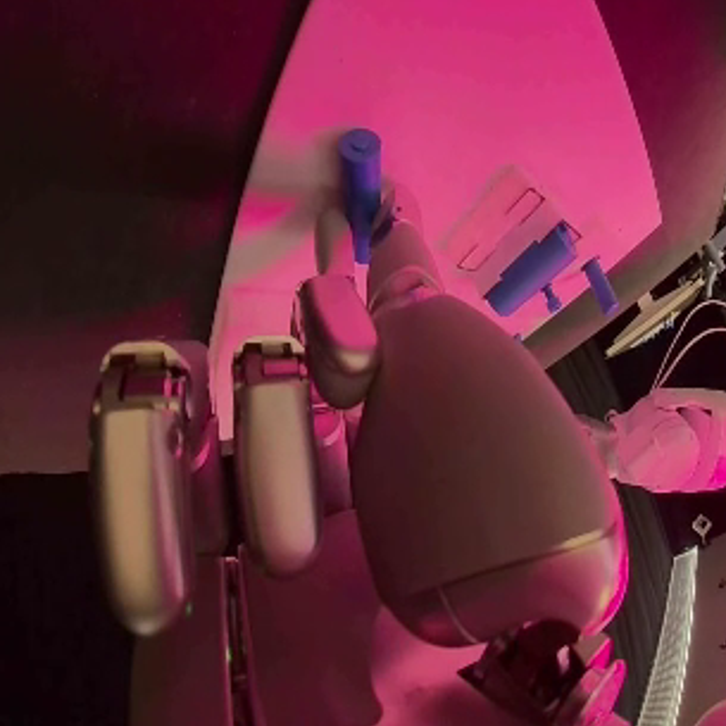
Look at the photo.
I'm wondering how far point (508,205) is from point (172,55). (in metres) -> 0.144
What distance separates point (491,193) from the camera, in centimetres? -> 14.0
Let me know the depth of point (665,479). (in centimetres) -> 27.3
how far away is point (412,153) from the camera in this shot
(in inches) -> 4.3
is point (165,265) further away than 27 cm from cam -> no
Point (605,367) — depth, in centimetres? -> 186.6
